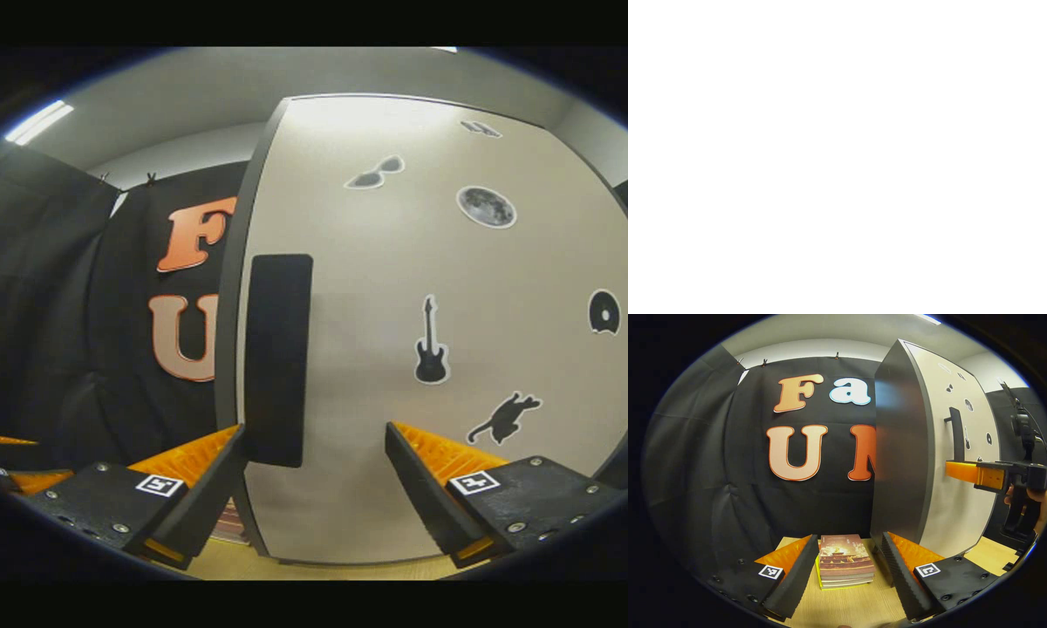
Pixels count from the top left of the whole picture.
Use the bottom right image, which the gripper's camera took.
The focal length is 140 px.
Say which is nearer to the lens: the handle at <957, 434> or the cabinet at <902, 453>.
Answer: handle
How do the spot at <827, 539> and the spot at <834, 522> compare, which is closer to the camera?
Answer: spot at <827, 539>
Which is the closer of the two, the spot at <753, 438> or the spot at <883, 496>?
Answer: spot at <883, 496>
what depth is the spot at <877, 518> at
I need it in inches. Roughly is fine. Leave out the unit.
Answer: 20
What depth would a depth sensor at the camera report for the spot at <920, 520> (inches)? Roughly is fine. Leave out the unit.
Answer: 9
